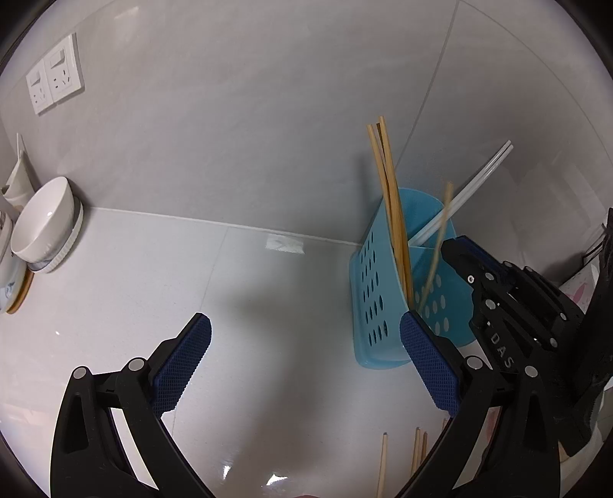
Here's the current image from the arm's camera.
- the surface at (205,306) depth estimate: 0.261 metres
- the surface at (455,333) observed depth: 0.173 metres
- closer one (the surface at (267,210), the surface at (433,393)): the surface at (433,393)
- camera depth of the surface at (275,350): 0.244 metres
